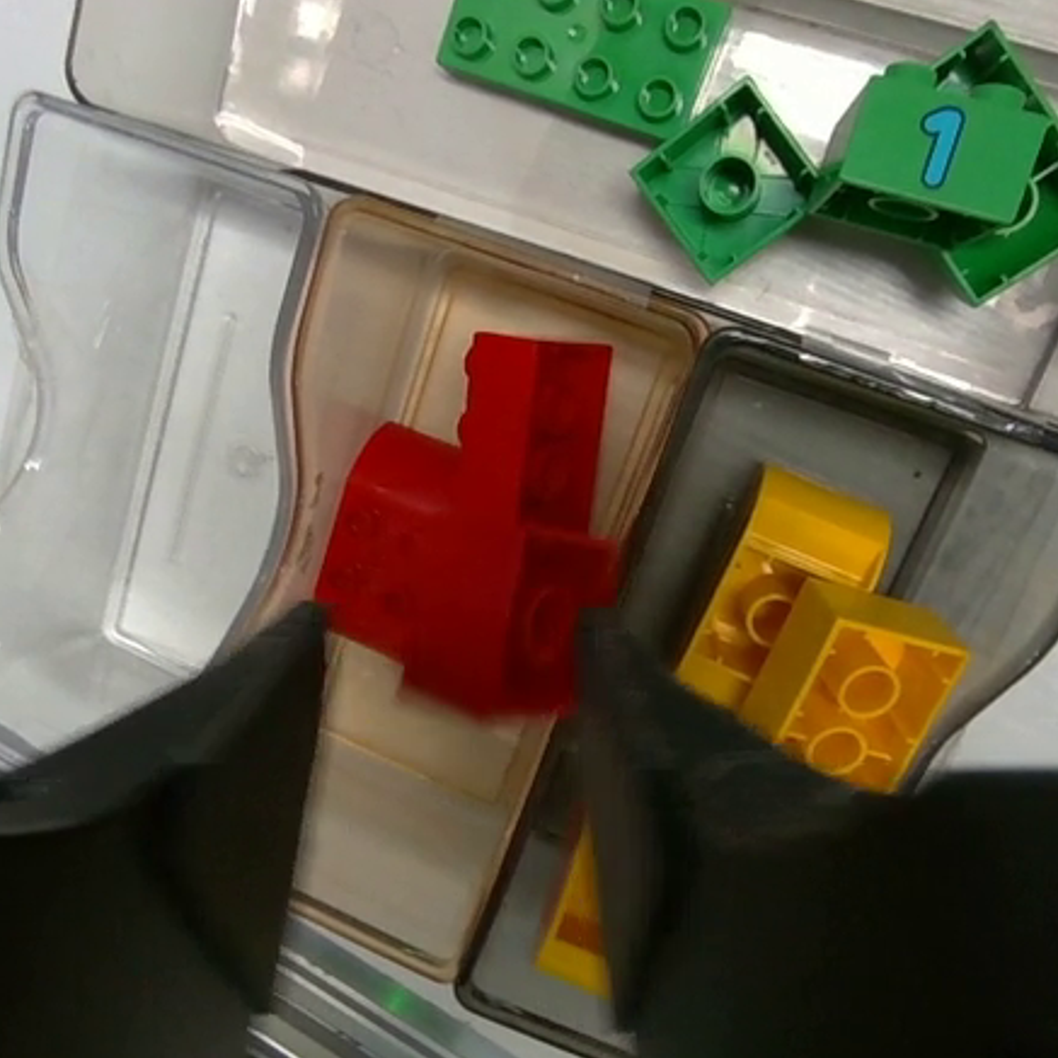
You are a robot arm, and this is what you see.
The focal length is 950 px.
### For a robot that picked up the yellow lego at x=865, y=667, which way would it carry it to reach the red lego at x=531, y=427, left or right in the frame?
left

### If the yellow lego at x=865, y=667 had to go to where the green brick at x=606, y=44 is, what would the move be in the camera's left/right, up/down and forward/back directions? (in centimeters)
left: 5.1 cm, up: 14.2 cm, forward: 2.3 cm

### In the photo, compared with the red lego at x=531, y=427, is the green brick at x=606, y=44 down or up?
up

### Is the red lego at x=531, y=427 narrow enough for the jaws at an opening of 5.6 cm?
yes

